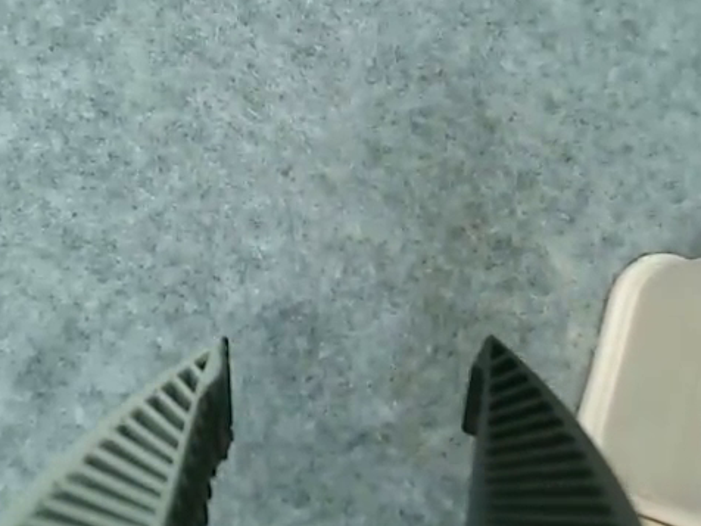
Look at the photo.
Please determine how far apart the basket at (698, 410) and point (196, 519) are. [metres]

0.115m.

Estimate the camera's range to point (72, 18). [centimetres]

16.8cm.

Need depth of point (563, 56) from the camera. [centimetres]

19.7cm.

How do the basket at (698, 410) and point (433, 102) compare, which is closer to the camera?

The basket at (698, 410).

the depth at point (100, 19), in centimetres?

16.9cm.

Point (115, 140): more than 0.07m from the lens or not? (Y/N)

Y.

